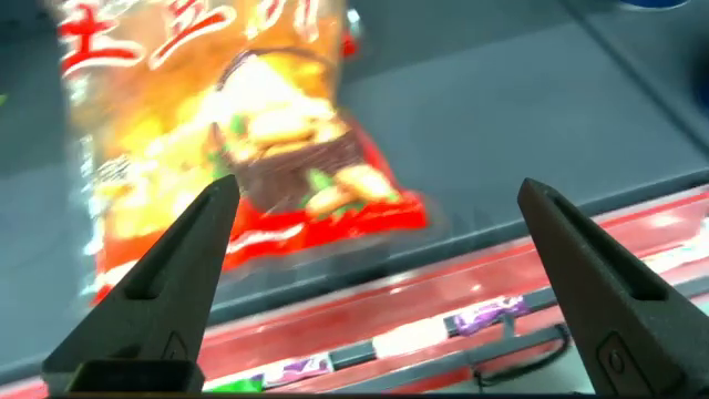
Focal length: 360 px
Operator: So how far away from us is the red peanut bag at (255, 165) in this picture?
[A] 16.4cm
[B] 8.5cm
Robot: A
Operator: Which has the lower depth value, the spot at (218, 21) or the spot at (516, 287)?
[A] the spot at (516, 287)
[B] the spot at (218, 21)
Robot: B
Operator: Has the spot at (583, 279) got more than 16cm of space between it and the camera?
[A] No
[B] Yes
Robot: A
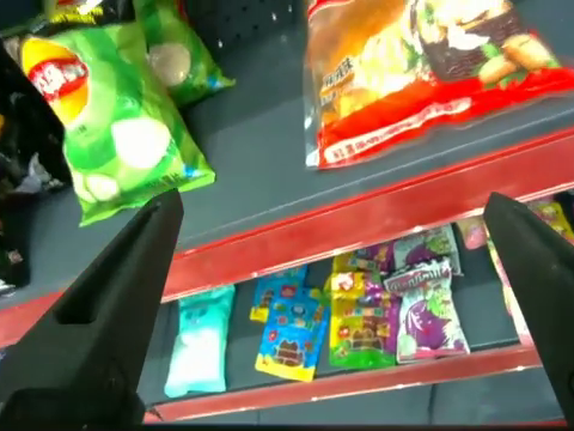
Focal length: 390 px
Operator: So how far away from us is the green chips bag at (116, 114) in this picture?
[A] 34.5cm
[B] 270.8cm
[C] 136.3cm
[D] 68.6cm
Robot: A
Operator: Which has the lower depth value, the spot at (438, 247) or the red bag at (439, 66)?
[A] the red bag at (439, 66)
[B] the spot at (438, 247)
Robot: A
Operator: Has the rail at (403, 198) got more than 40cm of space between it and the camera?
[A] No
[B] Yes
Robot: A
